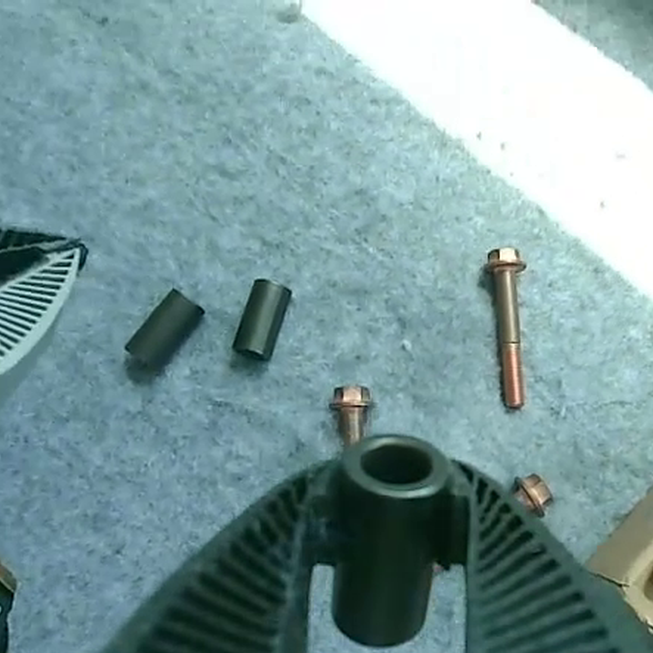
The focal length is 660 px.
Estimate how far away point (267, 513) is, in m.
0.105
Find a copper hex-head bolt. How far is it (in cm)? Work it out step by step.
Position in the image: (504, 261)
Opposite edges: (505, 248), (505, 406)
Apparent span = 406 − 248 = 158 px
Real span ≈ 7.3 cm
Distance from the camera = focal length × real span ÷ apparent span = 660 × 7.3 ÷ 158 = 30.5 cm
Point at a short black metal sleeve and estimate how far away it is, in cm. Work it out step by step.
Position in the image: (263, 317)
Opposite edges: (250, 355), (274, 283)
Apparent span = √((274 − 250)² + (355 − 283)²) = 76 px
Real span ≈ 3.4 cm
Distance from the camera = focal length × real span ÷ apparent span = 660 × 3.4 ÷ 76 = 29.5 cm
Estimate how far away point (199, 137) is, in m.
0.329
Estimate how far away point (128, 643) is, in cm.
7.7
